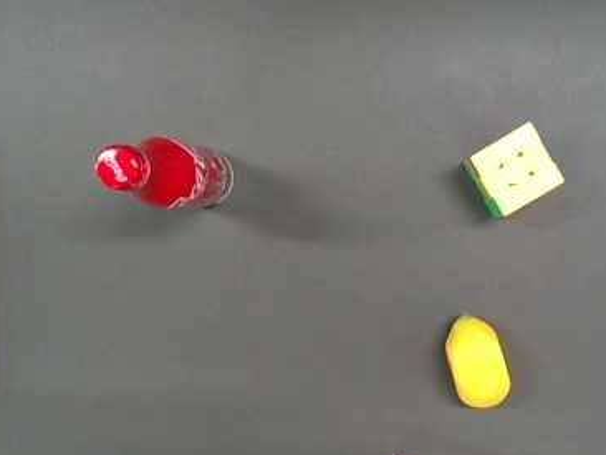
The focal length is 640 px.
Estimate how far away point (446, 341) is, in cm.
57.1
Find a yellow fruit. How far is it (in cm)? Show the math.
Position in the image: (476, 363)
Edges: (464, 317), (489, 407)
Apparent size = √((489 - 464)² + (407 - 317)²) = 93 px
Actual size ≈ 8.2 cm
Distance from the camera = focal length × actual size / apparent size = 640 × 8.2 / 93 = 56.4 cm
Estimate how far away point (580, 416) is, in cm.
59.5
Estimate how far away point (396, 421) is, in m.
0.602
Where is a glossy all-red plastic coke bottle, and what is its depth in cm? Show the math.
Position in the image: (166, 172)
Edges: (163, 138), (163, 205)
Apparent size = 205 - 138 = 67 px
Actual size ≈ 4.8 cm
Distance from the camera = focal length × actual size / apparent size = 640 × 4.8 / 67 = 45.9 cm
